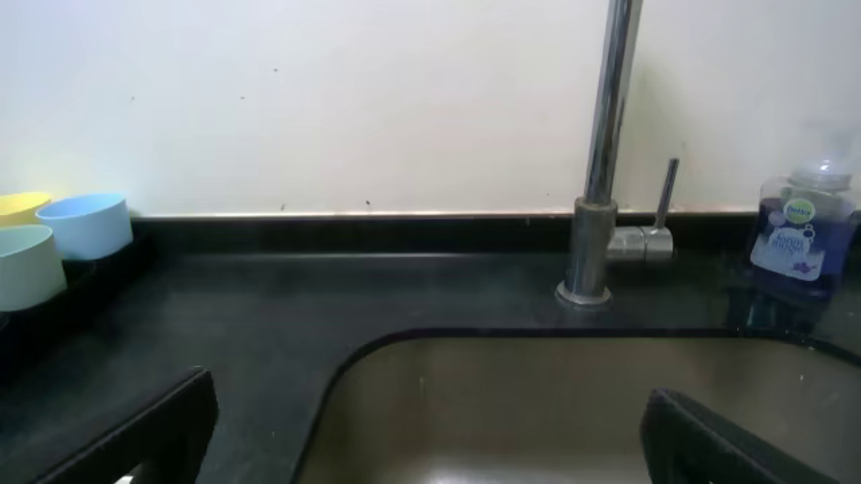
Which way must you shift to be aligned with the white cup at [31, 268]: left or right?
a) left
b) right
a)

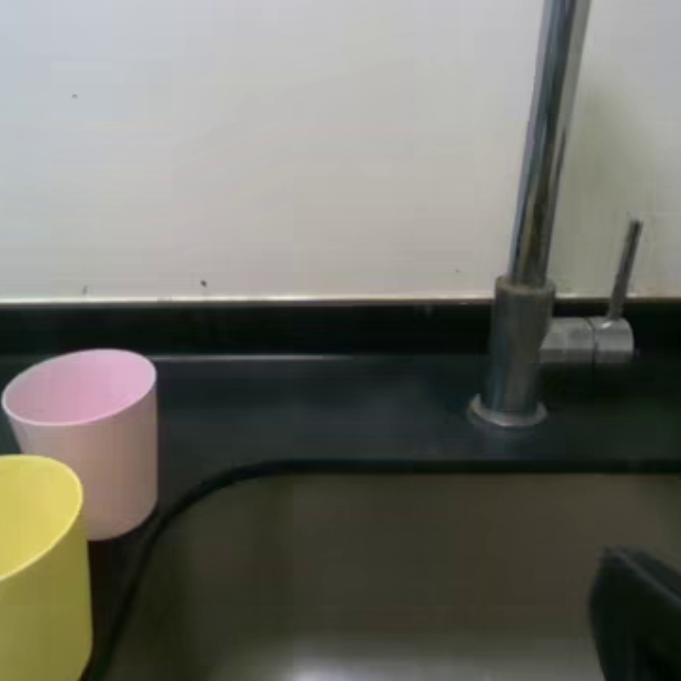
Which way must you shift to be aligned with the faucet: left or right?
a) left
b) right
b)

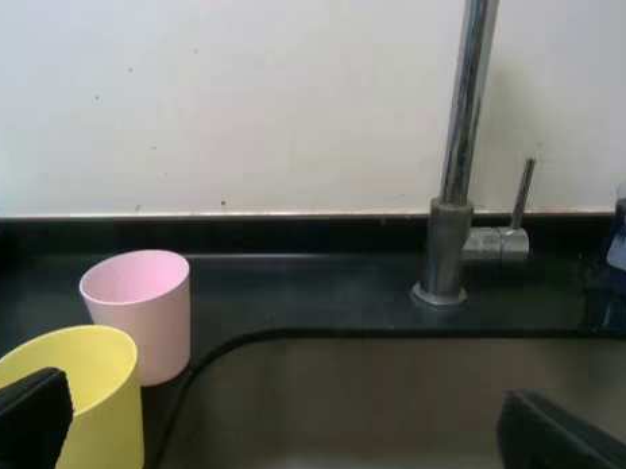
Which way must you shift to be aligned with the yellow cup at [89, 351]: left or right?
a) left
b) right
a)

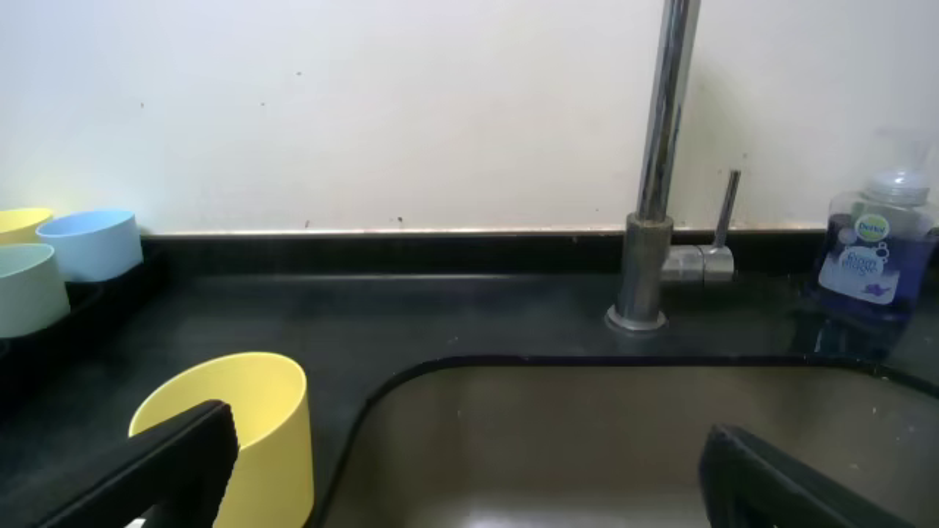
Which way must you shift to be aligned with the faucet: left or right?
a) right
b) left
a)

